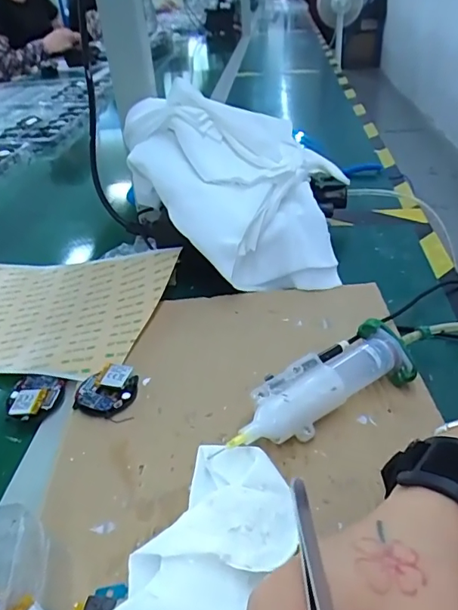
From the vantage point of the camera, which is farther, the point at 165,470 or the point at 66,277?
the point at 66,277

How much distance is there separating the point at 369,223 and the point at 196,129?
9.31 inches

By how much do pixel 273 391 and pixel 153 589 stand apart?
0.415 ft

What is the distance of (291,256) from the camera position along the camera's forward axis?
17.26 inches

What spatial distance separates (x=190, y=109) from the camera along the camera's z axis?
0.483 metres

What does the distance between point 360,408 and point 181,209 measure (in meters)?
0.238

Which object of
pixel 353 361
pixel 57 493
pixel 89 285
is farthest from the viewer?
pixel 89 285

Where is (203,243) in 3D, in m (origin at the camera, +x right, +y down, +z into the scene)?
(-0.023, -0.055, 0.438)

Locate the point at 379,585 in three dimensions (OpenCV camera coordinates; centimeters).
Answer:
(5.1, 9.6, 16.7)

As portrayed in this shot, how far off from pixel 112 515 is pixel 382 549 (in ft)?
0.526

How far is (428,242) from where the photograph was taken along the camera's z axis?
525mm

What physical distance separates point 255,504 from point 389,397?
4.99 inches

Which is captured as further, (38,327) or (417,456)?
(38,327)

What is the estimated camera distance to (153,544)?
248mm

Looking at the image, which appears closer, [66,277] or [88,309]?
[88,309]

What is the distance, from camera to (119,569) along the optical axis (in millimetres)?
250

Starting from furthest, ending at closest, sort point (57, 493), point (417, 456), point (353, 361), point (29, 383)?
point (29, 383) → point (353, 361) → point (57, 493) → point (417, 456)

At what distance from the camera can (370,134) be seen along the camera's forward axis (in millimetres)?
887

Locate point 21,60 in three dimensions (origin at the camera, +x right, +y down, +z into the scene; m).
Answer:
(-0.865, -1.019, 2.039)

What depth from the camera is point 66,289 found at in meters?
0.495

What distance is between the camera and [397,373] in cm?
34.2

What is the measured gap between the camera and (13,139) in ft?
3.309

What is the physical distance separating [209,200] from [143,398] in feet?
0.625
